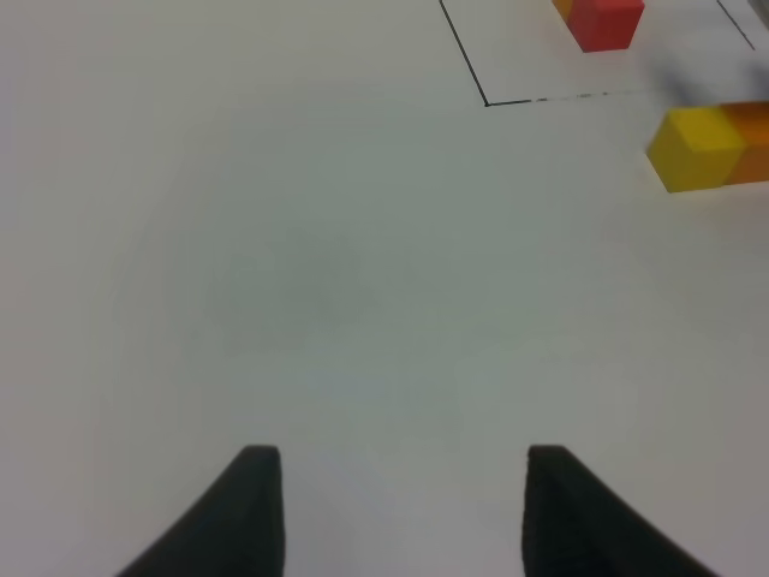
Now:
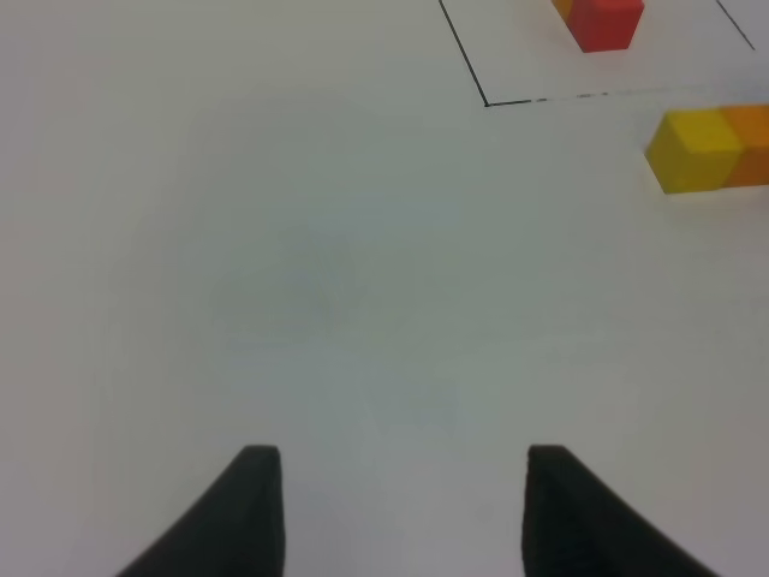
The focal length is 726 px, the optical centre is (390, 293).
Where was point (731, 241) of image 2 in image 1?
[733, 239]
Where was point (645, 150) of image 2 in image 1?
[647, 149]
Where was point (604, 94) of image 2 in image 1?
[605, 93]
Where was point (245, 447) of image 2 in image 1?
[245, 447]
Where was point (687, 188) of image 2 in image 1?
[689, 187]
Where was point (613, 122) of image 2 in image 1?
[614, 121]
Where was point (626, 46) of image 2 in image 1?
[626, 45]
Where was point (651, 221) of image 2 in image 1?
[653, 220]
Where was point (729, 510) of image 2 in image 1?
[733, 509]
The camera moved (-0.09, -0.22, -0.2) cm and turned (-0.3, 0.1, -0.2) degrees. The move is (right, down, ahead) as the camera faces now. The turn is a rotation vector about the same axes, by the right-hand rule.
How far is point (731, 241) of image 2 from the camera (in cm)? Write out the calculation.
In image 1: (733, 239)
Lens distortion: small
Corrected for the turn = (733, 239) rotated by (0.3, -0.1, 0.2) degrees = (732, 236)
Disparity in y = 236 − 241 = -5 px, too small to triangulate
Depth by eye ≈ 47.3 cm
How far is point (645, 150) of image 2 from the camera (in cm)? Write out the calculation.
In image 1: (647, 149)
Lens distortion: small
Corrected for the turn = (647, 149) rotated by (0.3, -0.1, 0.2) degrees = (646, 146)
Disparity in y = 146 − 150 = -4 px, too small to triangulate
Depth by eye ≈ 52.3 cm
